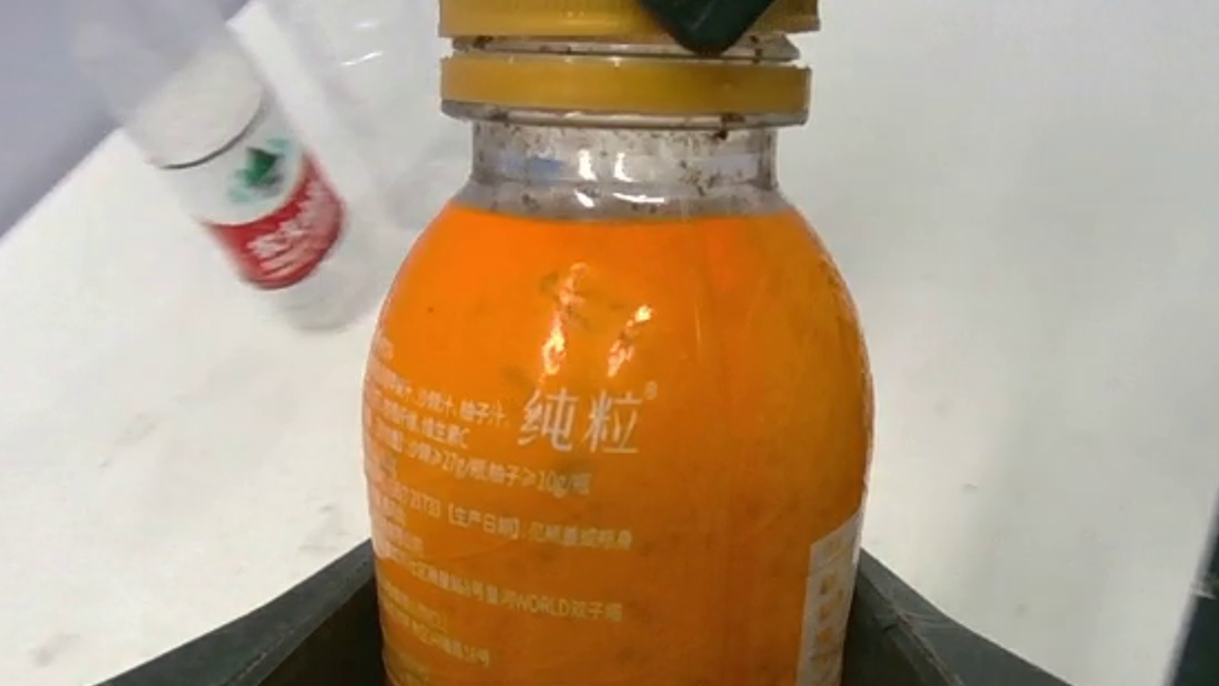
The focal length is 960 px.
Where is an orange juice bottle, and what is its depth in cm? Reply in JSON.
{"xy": [620, 385], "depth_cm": 9.1}
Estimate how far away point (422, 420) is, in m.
0.097
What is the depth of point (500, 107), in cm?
9.4
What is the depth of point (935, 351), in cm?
44.9
